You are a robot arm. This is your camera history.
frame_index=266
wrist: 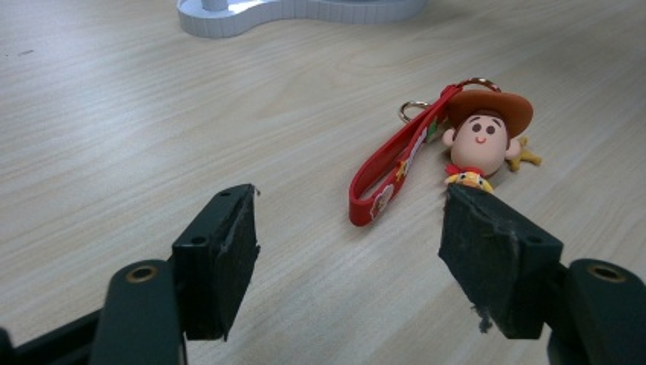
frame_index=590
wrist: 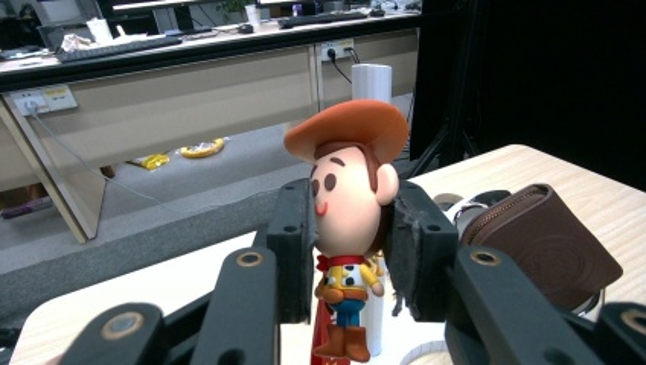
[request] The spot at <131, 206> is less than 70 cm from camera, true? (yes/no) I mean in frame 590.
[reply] No.
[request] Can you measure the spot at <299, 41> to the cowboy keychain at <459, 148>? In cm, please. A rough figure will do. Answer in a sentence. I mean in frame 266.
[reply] They're about 16 cm apart.
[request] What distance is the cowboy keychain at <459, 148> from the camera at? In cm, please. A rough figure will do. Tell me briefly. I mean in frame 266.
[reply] Estimated at 16 cm.
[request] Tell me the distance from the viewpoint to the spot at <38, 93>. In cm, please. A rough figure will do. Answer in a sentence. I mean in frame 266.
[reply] The depth is 19 cm.
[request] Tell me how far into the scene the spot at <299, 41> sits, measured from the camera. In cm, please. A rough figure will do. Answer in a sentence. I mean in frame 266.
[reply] The spot at <299, 41> sits about 26 cm away.
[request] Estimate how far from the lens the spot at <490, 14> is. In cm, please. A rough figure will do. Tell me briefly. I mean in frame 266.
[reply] Somewhere near 32 cm.
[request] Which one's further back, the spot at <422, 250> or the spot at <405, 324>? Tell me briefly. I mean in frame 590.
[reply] Probably the spot at <405, 324>.
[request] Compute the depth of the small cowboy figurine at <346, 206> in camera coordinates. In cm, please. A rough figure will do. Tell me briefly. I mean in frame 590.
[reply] Somewhere near 9 cm.
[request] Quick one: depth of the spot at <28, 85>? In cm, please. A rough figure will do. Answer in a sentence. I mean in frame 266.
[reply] The depth is 20 cm.
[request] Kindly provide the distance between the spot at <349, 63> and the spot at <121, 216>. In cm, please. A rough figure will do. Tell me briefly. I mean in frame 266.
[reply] Somewhere around 18 cm.
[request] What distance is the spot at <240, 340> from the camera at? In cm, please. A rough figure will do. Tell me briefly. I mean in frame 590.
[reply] Depth: 5 cm.
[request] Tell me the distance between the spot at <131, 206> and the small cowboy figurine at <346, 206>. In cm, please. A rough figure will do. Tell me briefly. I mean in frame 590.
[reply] Roughly 179 cm.
